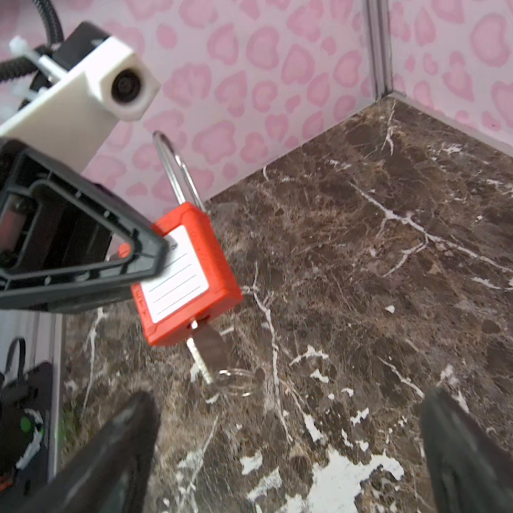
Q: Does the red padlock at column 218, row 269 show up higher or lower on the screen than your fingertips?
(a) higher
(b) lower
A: (a) higher
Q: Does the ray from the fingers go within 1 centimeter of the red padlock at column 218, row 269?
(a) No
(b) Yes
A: (a) No
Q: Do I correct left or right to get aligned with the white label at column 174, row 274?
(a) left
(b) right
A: (a) left
